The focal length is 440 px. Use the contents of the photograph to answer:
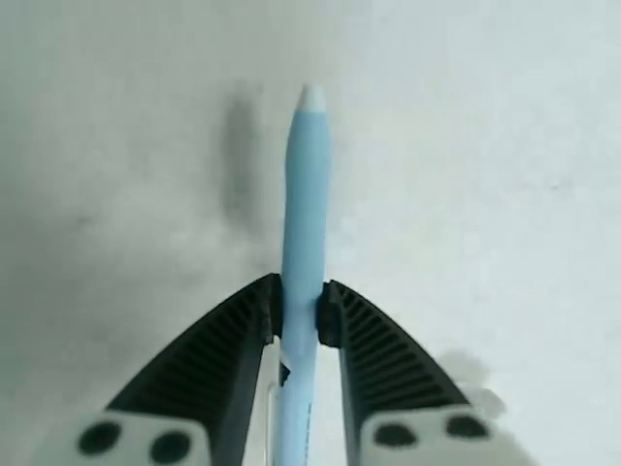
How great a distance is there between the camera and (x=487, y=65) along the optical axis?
5.68 inches

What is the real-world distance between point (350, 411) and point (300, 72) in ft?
0.347

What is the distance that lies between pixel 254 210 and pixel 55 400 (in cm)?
12.0

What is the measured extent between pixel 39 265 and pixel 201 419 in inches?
4.70

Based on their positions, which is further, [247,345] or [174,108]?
[174,108]

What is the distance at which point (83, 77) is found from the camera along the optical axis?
14.7 centimetres

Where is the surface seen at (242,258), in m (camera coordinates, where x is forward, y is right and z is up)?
(0.166, -0.024, -0.012)

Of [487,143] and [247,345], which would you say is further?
[487,143]

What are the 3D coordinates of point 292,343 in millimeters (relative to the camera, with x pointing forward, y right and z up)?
(136, -4, -36)

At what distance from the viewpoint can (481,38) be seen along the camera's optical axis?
0.465 feet

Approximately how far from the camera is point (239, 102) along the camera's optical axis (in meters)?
0.149

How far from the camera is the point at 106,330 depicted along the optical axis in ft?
0.576

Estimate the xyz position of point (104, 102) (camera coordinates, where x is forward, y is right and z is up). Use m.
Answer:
(0.149, -0.068, 0.042)

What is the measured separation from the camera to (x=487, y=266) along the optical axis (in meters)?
0.166

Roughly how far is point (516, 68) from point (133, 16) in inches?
4.92

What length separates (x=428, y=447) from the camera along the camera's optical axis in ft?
0.242

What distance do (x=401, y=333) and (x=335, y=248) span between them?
0.196 feet

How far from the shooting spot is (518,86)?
5.76 inches

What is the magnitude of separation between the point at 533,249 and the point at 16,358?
0.208 metres

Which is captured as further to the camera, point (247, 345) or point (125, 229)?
point (125, 229)

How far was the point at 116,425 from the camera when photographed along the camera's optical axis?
0.253ft
